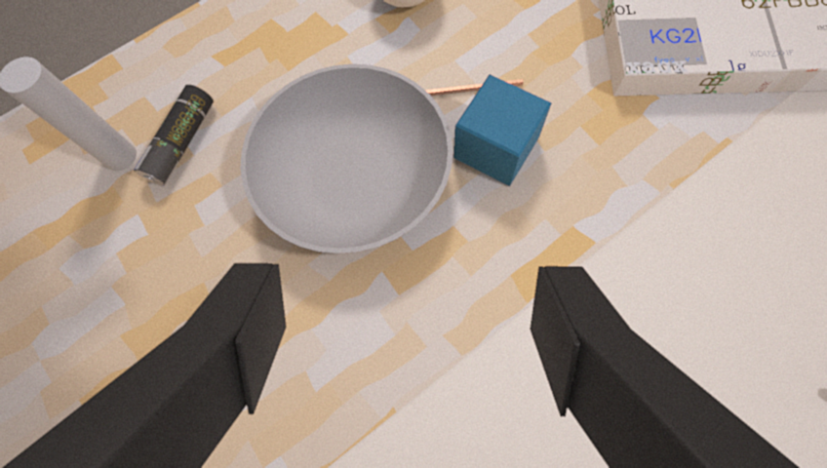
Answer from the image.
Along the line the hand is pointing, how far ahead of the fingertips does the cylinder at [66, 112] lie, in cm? 18.6
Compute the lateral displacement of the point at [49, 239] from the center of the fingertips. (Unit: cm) 24.0 left
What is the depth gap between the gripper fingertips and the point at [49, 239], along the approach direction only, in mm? 193
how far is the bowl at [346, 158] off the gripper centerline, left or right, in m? 0.043 left
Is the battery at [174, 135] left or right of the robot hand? left
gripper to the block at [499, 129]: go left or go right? right
